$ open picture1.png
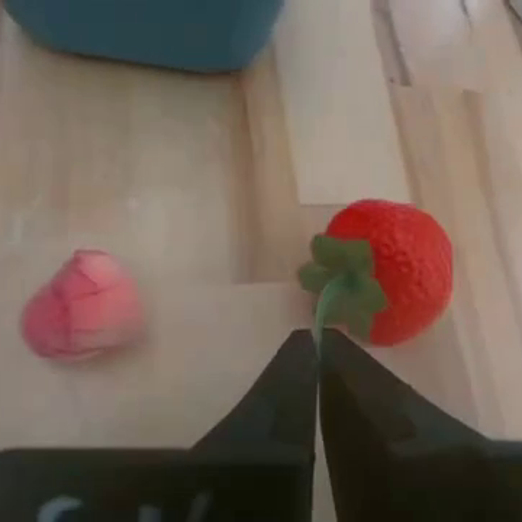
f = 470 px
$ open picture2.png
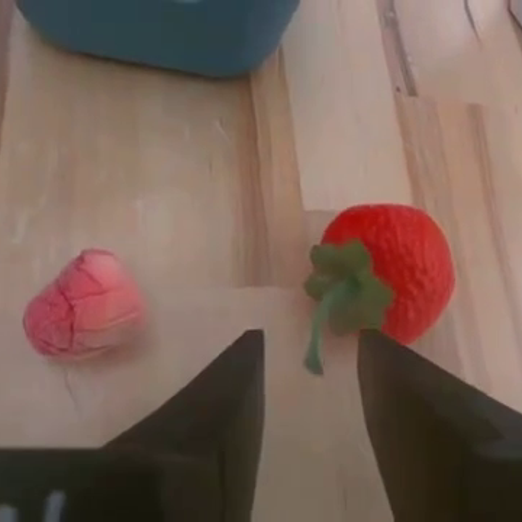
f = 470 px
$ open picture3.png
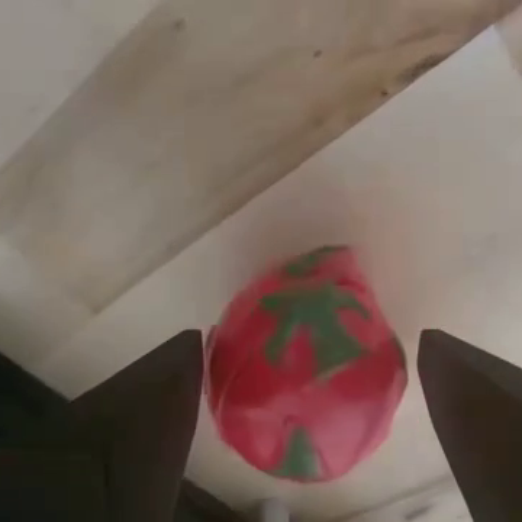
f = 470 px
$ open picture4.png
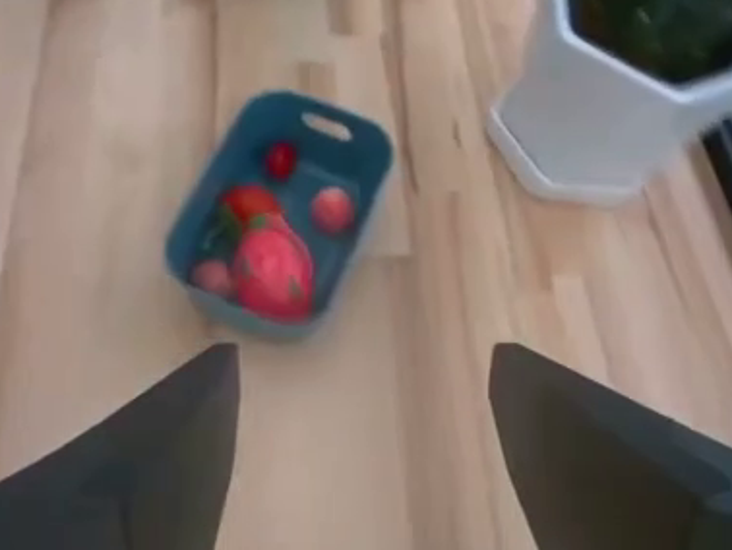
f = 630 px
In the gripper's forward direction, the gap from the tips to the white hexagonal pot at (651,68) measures 28.7 cm.
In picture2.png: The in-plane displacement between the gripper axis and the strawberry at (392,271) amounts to 1.9 cm to the right and 1.2 cm up.
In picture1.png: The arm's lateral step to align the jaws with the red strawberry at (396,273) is 2.0 cm to the right.
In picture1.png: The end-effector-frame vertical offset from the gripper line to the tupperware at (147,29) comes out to 7.1 cm up.
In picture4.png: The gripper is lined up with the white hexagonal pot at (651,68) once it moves 18.7 cm to the right and 3.0 cm up.
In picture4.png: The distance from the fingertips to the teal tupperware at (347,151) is 34.0 cm.
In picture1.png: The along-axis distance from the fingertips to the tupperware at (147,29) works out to 5.3 cm.
